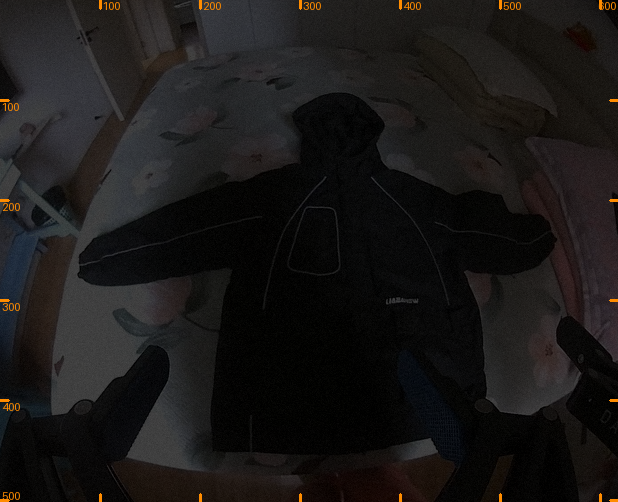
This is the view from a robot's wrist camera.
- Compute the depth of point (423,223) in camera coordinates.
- 61.3 centimetres
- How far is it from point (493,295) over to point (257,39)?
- 222.6 centimetres
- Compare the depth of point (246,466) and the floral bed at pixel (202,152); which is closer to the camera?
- Point (246,466)
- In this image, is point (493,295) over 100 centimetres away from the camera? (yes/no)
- No
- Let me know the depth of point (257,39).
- 163.6 centimetres
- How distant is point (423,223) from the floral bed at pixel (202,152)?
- 64.0 centimetres
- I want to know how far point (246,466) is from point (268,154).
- 74.9 centimetres
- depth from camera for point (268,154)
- 72.8 centimetres
